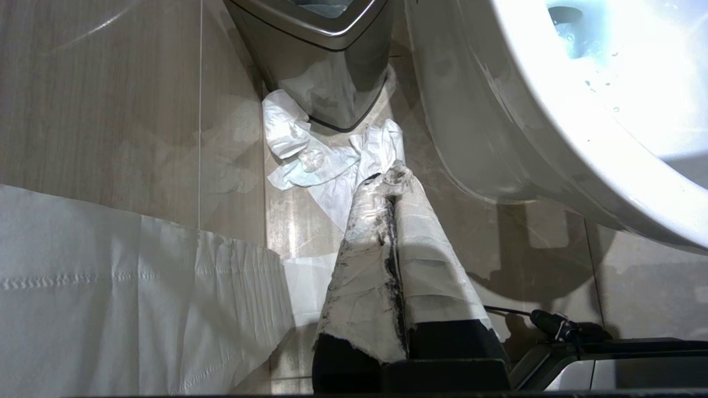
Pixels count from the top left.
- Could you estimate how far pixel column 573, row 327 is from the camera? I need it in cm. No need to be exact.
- 51 cm
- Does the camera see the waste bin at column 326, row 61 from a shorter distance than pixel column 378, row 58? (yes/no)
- yes
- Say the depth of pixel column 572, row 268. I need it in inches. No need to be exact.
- 27 in
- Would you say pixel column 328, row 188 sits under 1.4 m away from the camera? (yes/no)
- yes
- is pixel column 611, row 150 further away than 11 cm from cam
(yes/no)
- yes
